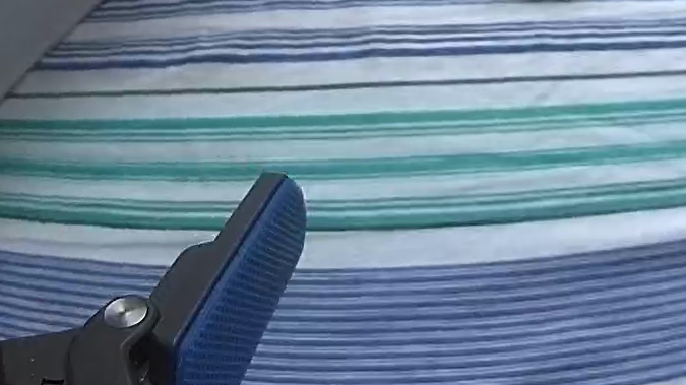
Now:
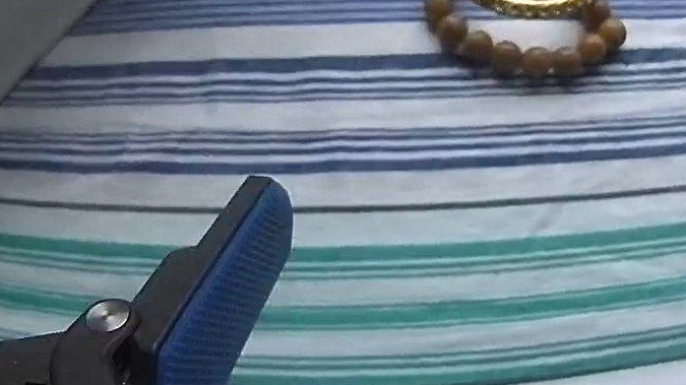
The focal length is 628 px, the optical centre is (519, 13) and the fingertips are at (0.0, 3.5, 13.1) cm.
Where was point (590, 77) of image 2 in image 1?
out of view
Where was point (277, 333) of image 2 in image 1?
[318, 181]
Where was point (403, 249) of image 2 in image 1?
[427, 113]
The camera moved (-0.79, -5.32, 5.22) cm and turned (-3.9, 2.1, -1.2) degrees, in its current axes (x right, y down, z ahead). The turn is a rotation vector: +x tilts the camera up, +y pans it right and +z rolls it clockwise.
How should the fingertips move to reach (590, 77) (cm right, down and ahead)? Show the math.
In image 1: out of view, so can't triangulate
Depth by eye ≈ 23.2 cm
Right of the camera = (x − centre x) × depth ÷ focal length = (590 − 519) × 23.2 ÷ 628 = 2.6 cm
Down from the camera = (y − centre y) × depth ÷ focal length = (77 − 13) × 23.2 ÷ 628 = 2.4 cm
Offset = (right, down, depth) − fingertips = (2.6, 2.4, 23.2) − (0.0, 3.5, 13.1) = (2.6, -1.1, 10.1) cm
If I closed now, would that point be between the fingertips? no
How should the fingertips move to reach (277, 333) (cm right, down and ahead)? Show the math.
In image 1: (318, 181)
Lens distortion: too large to triangulate
Depth by eye ≈ 16.5 cm
Right of the camera ≈ -7.4 cm
Down from the camera ≈ 9.9 cm
Offset = (right, down, depth) − fingertips = (-7.4, 9.9, 16.5) − (0.0, 3.5, 13.1) = (-7.4, 6.4, 3.4) cm
If I closed now, would that point be between the fingertips? no
